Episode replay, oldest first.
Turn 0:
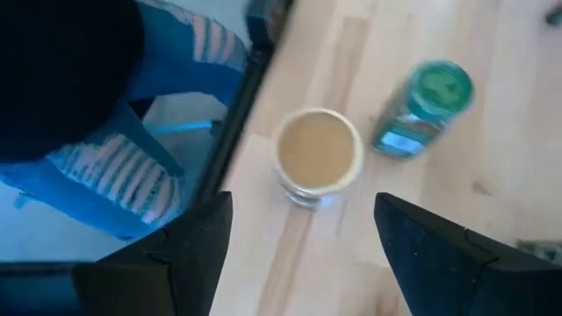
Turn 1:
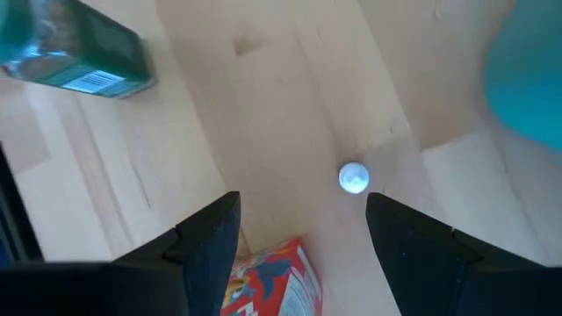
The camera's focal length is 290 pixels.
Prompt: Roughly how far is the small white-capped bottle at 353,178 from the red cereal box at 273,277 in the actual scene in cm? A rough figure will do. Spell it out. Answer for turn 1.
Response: seven centimetres

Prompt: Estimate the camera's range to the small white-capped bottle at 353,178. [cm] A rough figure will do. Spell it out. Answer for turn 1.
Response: seventeen centimetres

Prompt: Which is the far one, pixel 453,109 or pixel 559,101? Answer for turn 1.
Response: pixel 453,109

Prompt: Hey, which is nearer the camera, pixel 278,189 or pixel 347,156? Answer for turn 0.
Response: pixel 347,156

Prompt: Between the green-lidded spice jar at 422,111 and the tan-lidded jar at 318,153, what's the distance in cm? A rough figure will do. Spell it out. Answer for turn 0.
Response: eight centimetres

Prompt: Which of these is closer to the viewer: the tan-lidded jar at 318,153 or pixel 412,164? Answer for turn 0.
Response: the tan-lidded jar at 318,153

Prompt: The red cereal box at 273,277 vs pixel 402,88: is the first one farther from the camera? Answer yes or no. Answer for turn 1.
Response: no

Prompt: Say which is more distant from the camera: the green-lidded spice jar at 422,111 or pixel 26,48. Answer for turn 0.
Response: pixel 26,48

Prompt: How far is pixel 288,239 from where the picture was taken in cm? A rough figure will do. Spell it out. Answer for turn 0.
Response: twenty-eight centimetres

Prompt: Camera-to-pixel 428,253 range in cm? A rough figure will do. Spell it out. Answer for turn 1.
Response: seven centimetres

